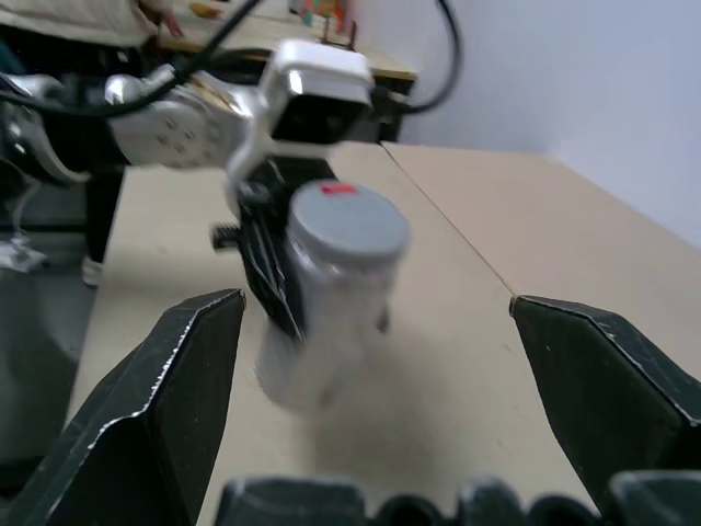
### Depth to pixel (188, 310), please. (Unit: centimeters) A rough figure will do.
8 centimeters

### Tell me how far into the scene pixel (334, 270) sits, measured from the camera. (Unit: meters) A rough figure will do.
0.16 meters

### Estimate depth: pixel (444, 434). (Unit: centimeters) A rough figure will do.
28 centimeters

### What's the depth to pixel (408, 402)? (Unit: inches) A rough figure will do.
12 inches

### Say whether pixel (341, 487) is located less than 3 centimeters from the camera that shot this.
No

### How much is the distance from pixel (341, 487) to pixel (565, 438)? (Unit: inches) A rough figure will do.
2 inches

